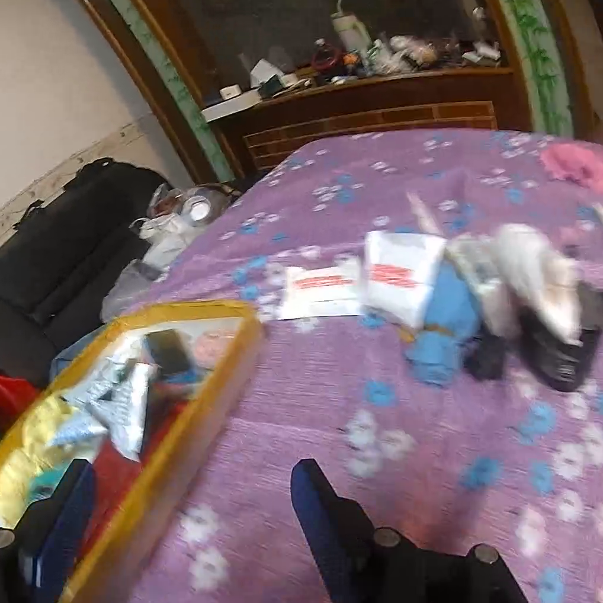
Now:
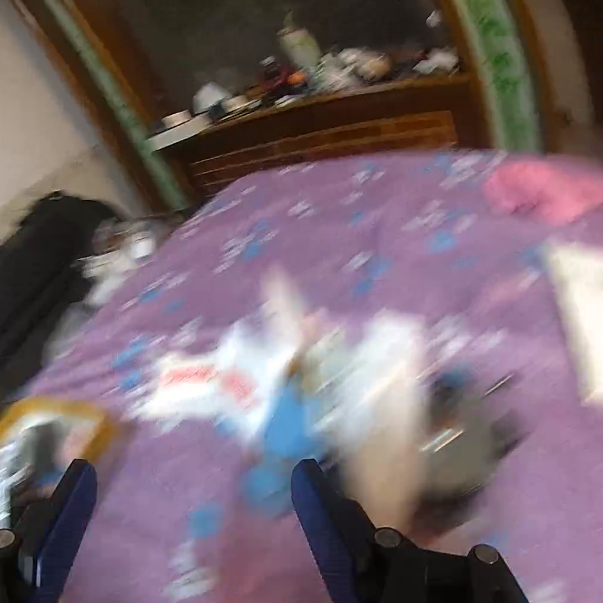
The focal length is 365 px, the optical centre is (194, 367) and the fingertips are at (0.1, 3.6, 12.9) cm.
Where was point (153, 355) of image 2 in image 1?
[271, 272]
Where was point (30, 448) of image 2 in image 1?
[148, 355]
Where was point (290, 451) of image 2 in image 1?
[457, 317]
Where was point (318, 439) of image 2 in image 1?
[482, 304]
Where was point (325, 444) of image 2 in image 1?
[487, 309]
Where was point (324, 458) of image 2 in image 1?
[484, 323]
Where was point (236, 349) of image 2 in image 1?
[381, 248]
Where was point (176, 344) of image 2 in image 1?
[302, 257]
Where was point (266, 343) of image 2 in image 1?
[413, 239]
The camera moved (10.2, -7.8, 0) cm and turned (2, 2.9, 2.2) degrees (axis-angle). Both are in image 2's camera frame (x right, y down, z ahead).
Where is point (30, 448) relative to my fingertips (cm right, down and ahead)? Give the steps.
Same point in image 1: (148, 355)
Lens distortion: too large to triangulate
Estimated depth ≈ 31.9 cm
Right of the camera ≈ -15.7 cm
Down from the camera ≈ 7.7 cm
Offset = (right, down, depth) - fingertips = (-15.7, 7.7, 31.9) - (0.1, 3.6, 12.9) = (-15.8, 4.1, 19.0) cm
Between the fingers? no
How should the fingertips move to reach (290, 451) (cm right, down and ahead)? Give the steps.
Same point in image 1: (457, 317)
Lens distortion: too large to triangulate
Estimated depth ≈ 19.4 cm
Right of the camera ≈ 5.3 cm
Down from the camera ≈ 4.6 cm
Offset = (right, down, depth) - fingertips = (5.3, 4.6, 19.4) - (0.1, 3.6, 12.9) = (5.2, 1.0, 6.5) cm
Between the fingers? no
